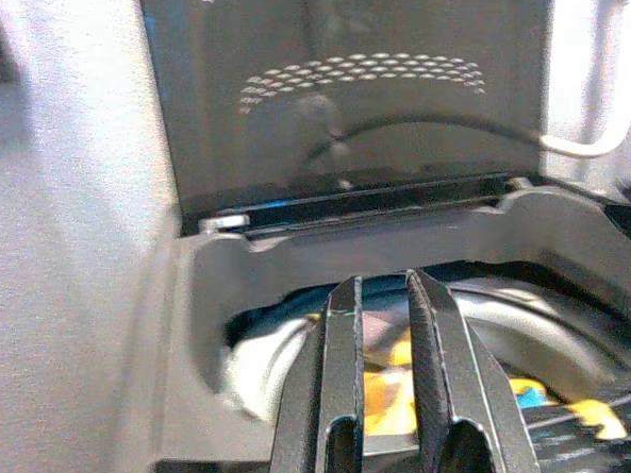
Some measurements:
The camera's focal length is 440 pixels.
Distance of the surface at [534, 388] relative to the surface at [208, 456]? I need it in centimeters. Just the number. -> 43.3
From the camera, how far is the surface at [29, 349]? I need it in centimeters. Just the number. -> 43.2
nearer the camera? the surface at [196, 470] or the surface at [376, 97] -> surface at [196, 470]
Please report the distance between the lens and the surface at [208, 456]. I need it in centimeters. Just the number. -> 20.7
